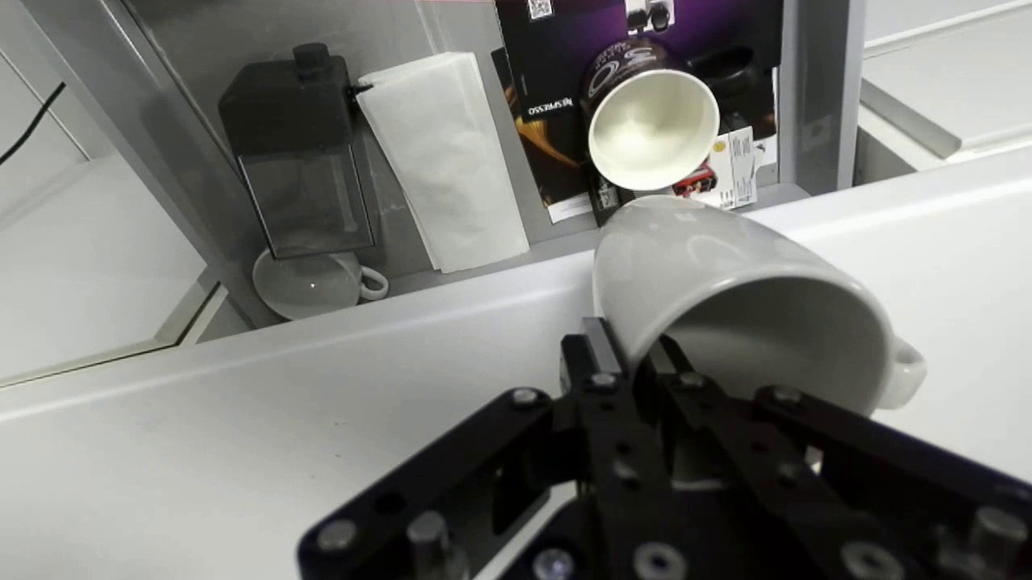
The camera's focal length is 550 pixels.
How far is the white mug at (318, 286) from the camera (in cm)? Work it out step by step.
Real size ≈ 12.4 cm
Endpoints: (255, 284), (388, 289)
Size in pixels = sqrt((388 - 255)^2 + (289 - 284)^2) = 133 px
Depth = focal length * real size / size in pixels = 550 * 12.4 / 133 = 51.3 cm
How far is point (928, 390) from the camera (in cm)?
39.3
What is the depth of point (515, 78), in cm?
45.1
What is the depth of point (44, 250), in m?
0.713
